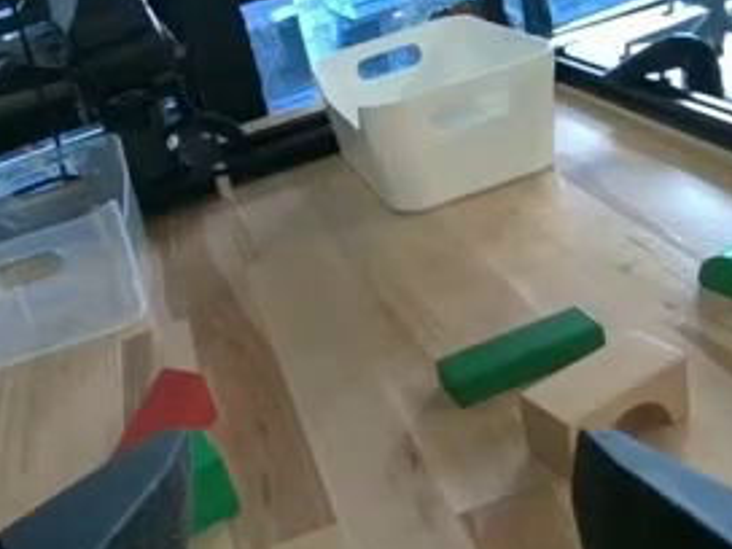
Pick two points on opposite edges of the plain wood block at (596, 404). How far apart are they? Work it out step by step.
Real size ≈ 6.8 cm
Opposite edges: (528, 438), (685, 362)
Size in the image = √((685 - 528)² + (438 - 362)²) = 174 px
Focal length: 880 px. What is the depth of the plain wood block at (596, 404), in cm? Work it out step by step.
Depth = focal length × real size / size in the image = 880 × 6.8 / 174 = 34.4 cm
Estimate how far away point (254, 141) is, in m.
0.795
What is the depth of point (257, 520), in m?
0.371
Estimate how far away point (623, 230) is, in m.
0.510
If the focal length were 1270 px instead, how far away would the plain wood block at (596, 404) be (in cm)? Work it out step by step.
Depth = focal length × real size / size in the image = 1270 × 6.8 / 174 = 49.6 cm
